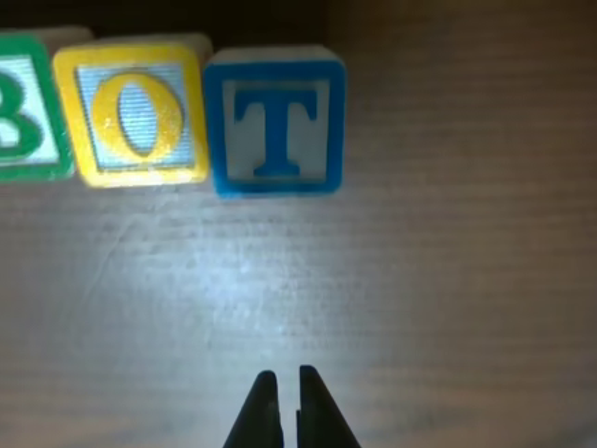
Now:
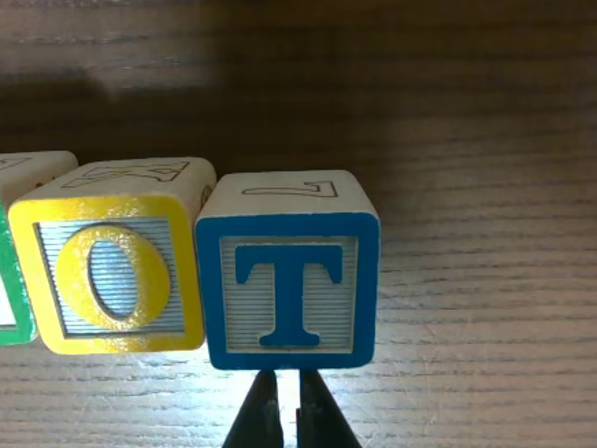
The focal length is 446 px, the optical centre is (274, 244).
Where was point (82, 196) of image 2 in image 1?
[113, 45]
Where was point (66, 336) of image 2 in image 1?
[99, 169]
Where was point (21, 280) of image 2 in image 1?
[63, 120]
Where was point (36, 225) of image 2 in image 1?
[75, 69]
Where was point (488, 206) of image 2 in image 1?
[438, 80]
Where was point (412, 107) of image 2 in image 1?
out of view
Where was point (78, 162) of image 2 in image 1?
[95, 38]
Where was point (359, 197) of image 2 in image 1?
[331, 56]
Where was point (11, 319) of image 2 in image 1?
[54, 156]
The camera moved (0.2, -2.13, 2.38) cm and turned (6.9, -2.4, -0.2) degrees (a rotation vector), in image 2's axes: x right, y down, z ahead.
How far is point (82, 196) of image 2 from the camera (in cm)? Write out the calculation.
In image 1: (113, 45)
Lens distortion: small
With the camera's turn undone = (113, 45) rotated by (-6.9, 2.4, 0.2) degrees = (141, 108)
Shift in y = 108 - 196 = -88 px
Pixels from centre = 108 - 244 = -136 px
Depth = (focal length · move down - pixels from centre · move ahead) / shift = (446 · (-2.13) - (-136) · 2.38) / (-88) = (-949.98 - (-323.68)) / (-88) = -626.3 / (-88) = 7.1 cm
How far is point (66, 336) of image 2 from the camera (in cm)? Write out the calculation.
In image 1: (99, 169)
Lens distortion: small
With the camera's turn undone = (99, 169) rotated by (-6.9, 2.4, 0.2) degrees = (122, 224)
Shift in y = 224 - 336 = -112 px
Pixels from centre = 224 - 244 = -20 px
Depth = (focal length · move down - pixels from centre · move ahead) / shift = (446 · (-2.13) - (-20) · 2.38) / (-112) = (-949.98 - (-47.6)) / (-112) = -902.38 / (-112) = 8.1 cm
